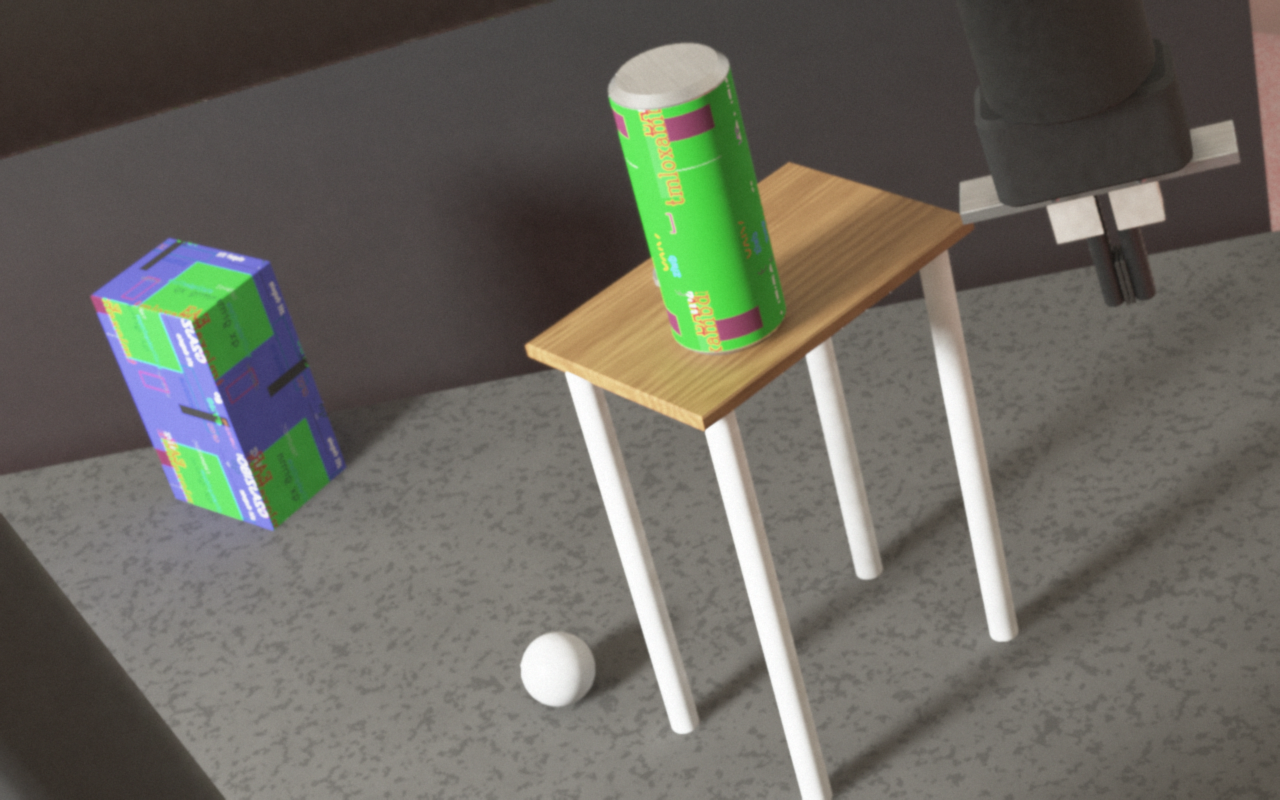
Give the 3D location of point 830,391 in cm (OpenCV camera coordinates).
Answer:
(10.0, -0.4, 124.9)

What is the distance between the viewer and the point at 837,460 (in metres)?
1.275

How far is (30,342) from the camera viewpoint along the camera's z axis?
1.817 meters

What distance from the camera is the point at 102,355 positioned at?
5.983 ft

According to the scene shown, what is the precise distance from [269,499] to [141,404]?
0.104m

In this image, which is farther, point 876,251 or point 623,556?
point 623,556

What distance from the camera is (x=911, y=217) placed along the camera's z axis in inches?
44.55

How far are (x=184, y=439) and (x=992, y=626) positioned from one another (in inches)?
21.25

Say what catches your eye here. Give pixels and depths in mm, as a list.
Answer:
- can (698,197): 1021 mm
- ball (558,669): 1266 mm

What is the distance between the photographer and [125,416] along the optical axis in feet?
6.088

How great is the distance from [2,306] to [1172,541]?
937 millimetres

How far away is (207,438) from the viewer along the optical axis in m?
1.476

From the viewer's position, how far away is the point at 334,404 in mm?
1848

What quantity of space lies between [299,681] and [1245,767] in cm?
53.4

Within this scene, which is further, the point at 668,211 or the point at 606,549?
the point at 606,549

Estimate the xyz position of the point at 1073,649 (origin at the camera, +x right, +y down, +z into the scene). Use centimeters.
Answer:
(22.5, 12.9, 123.4)

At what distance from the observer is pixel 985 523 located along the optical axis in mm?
1208

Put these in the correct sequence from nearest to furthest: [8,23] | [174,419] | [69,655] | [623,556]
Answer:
[8,23] < [69,655] < [623,556] < [174,419]
